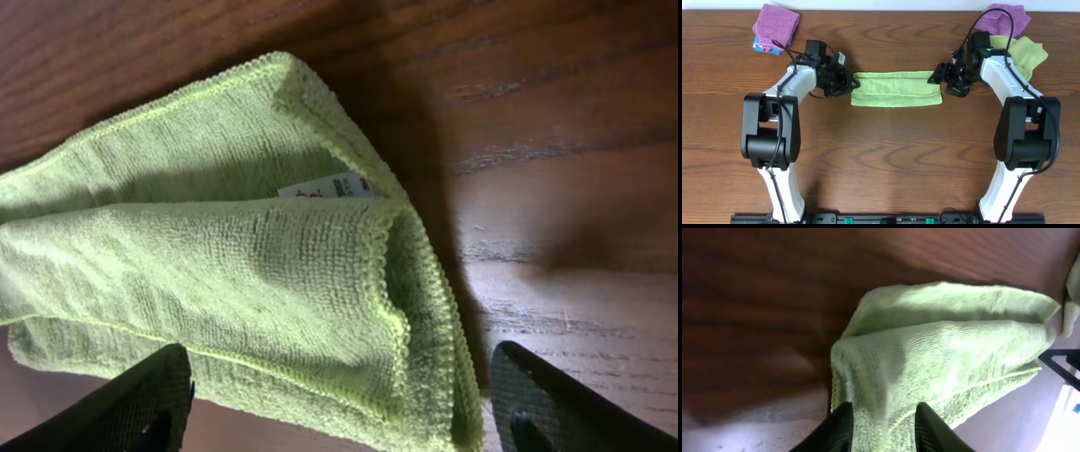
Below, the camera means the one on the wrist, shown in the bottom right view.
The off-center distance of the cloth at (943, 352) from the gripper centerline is 1.6in right.
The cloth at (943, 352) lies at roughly 5.2in from the camera.
